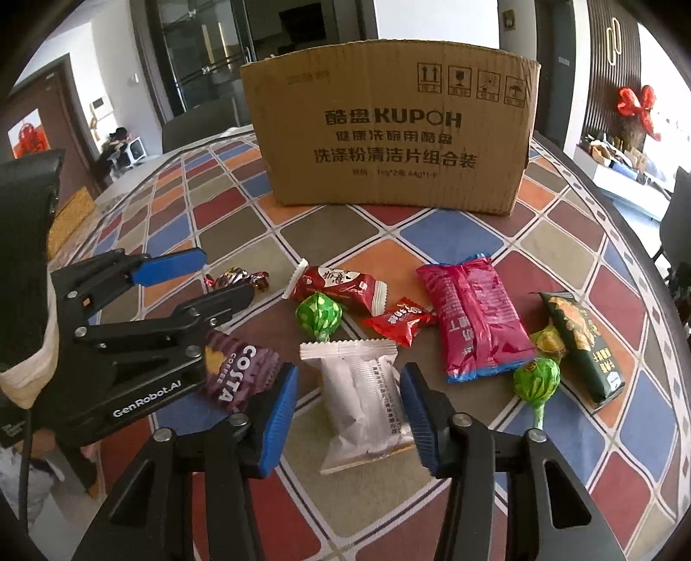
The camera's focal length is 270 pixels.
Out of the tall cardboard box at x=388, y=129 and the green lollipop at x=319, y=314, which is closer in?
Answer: The nearer one is the green lollipop.
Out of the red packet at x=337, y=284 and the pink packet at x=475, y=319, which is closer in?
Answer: The nearer one is the pink packet.
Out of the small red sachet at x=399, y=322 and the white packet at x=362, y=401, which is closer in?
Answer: The nearer one is the white packet.
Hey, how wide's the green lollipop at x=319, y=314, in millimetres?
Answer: Just about 24 mm.
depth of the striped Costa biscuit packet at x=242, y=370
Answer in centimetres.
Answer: Estimated at 14.0 cm.
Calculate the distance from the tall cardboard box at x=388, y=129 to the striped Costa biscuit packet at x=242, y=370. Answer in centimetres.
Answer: My estimate is 19.4 cm.
